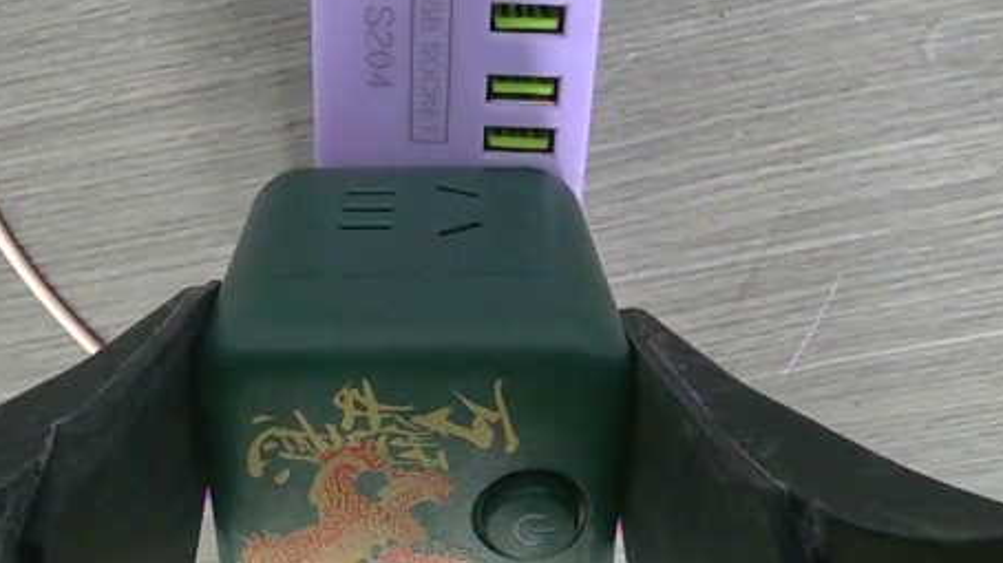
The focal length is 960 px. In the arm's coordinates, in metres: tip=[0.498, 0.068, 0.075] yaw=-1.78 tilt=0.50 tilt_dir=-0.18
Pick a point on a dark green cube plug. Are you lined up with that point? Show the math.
Dark green cube plug: pixel (416, 345)
Going straight down, the gripper lands at: (416, 322)
Gap right in the picture ≈ 0.000 m
Gap up in the picture ≈ 0.012 m, after correcting for the viewing angle (in raw pixels, the point is below the landing spot)
Picture right, in the arm's axes = (cos(yaw), sin(yaw)) = (cos(-1.78), sin(-1.78)) = (-0.208, -0.978)
Picture up, in the arm's axes = (-sin(yaw), cos(yaw)) = (0.978, -0.208)
Move = gap right × picture right + gap up × picture up = 0.000 × (-0.208, -0.978) + 0.012 × (0.978, -0.208) = (0.012, -0.002) m
Goal = tip + move = (0.498, 0.068) + (0.012, -0.002) = (0.510, 0.066) m
Length of the move = √(0.012² + (-0.002)²) = 0.012 m
Lined up (within 0.02 m)? 0.012 < 0.02, so yes
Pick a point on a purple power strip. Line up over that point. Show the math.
Purple power strip: pixel (456, 14)
Going straight down, the gripper lands at: (416, 322)
Gap right in the picture ≈ 0.005 m
Gap up in the picture ≈ 0.044 m
Picture right, in the arm's axes = (cos(yaw), sin(yaw)) = (cos(-1.78), sin(-1.78)) = (-0.208, -0.978)
Picture up, in the arm's axes = (-sin(yaw), cos(yaw)) = (0.978, -0.208)
Move = gap right × picture right + gap up × picture up = 0.005 × (-0.208, -0.978) + 0.044 × (0.978, -0.208) = (0.042, -0.014) m
Goal = tip + move = (0.498, 0.068) + (0.042, -0.014) = (0.540, 0.054) m
Length of the move = √(0.042² + (-0.014)²) = 0.044 m
Lined up already (within 0.02 m)? 0.044 ≥ 0.02, so no
